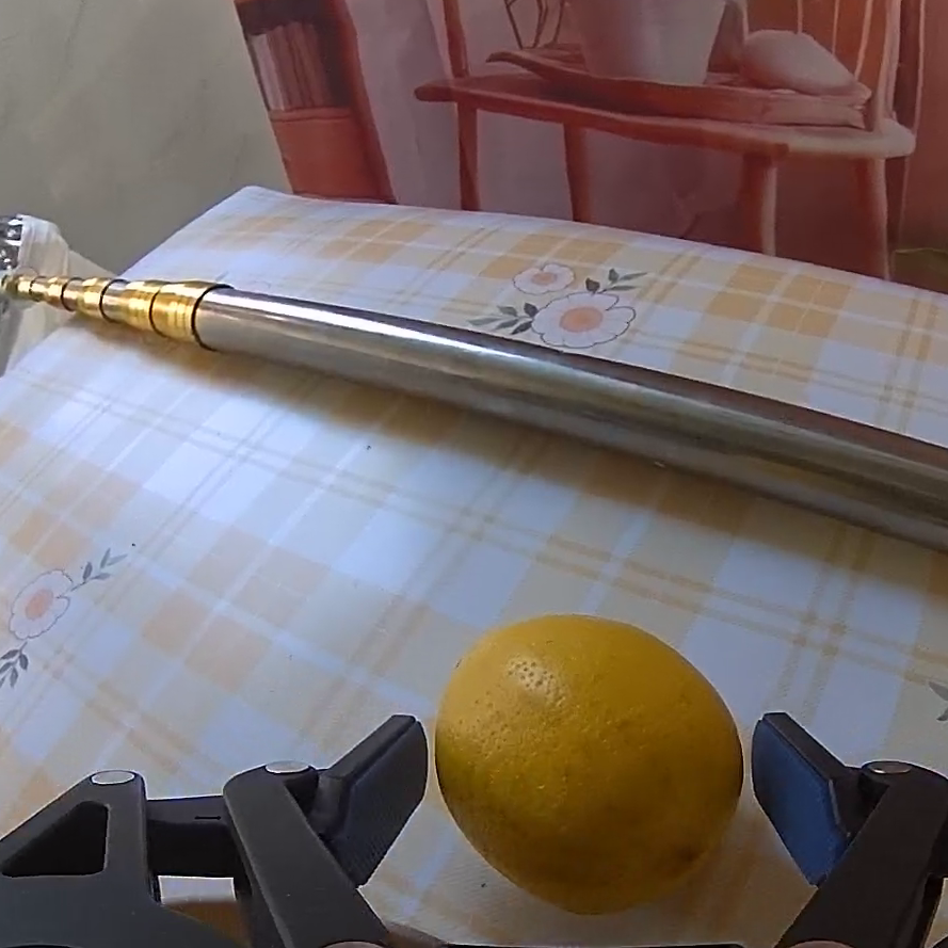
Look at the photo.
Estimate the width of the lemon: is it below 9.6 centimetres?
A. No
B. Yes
B
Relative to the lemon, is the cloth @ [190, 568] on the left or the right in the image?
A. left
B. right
A
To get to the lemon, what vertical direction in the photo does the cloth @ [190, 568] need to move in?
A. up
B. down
B
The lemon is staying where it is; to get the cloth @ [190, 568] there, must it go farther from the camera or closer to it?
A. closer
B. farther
A
